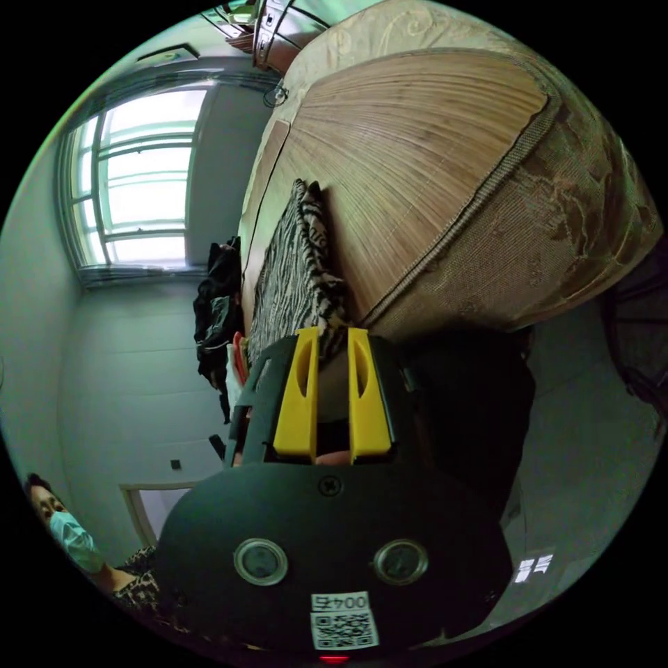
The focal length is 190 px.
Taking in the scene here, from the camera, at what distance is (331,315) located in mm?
192

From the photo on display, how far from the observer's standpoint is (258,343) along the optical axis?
2.072 ft

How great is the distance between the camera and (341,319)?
19.4 cm
